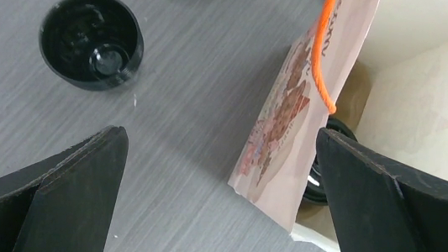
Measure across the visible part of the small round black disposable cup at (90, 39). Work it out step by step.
Actual span ≈ 9.2 cm
Opposite edges: (45, 17), (139, 64)
Span in pixels = √((139 − 45)² + (64 − 17)²) = 105 px
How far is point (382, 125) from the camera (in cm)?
34.9
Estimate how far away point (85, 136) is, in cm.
40.2
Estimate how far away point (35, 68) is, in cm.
40.7
